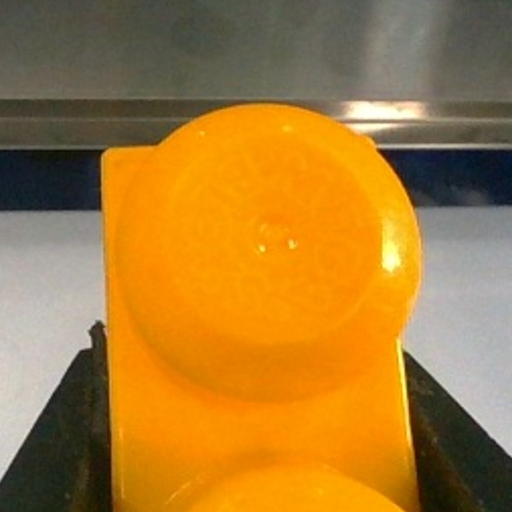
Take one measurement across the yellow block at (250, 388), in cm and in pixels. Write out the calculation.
True size: about 2.9 cm
Edges: (111, 392), (404, 384)
Apparent size = sqrt((404 - 111)^2 + (392 - 384)^2) = 293 px
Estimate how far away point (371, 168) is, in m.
0.076
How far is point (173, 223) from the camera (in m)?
0.071
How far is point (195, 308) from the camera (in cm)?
6.9
